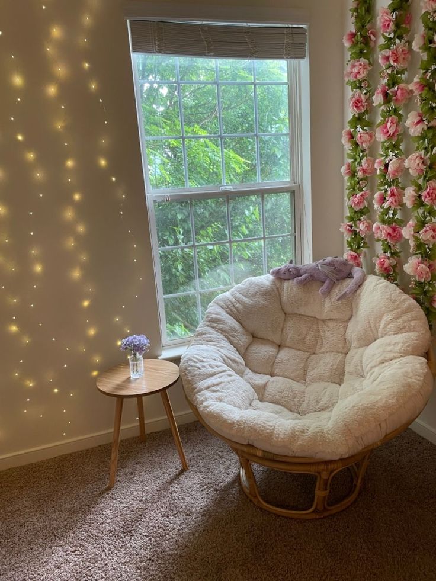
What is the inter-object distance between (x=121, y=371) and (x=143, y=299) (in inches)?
16.1

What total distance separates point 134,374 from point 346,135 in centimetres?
175

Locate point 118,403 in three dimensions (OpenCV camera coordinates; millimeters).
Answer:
(-475, 535, 2020)

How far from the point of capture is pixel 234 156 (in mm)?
2482

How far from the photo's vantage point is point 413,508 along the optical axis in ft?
5.84

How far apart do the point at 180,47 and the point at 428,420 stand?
2.31 meters

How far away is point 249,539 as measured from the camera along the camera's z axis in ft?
5.51

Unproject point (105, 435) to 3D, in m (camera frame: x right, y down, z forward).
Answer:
(-0.63, 0.81, 2.37)

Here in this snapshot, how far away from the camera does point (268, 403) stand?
1.98 meters

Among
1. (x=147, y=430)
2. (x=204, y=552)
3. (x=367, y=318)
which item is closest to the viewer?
(x=204, y=552)

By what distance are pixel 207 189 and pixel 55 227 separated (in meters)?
0.87

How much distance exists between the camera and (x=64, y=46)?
1.94 metres

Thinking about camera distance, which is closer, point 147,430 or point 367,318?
point 367,318

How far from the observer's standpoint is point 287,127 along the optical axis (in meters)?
2.57

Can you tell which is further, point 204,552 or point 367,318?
point 367,318

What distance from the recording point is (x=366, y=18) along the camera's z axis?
2.19 meters

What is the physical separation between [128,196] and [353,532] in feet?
6.00

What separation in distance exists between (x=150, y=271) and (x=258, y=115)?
3.66 feet

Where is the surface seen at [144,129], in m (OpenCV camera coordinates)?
(-0.40, -0.86, 2.28)

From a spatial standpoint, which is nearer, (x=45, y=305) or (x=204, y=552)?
(x=204, y=552)

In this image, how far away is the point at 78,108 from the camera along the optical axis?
6.62 ft

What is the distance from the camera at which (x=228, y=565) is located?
1578 millimetres

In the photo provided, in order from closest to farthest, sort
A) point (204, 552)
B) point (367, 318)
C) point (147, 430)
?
point (204, 552) → point (367, 318) → point (147, 430)
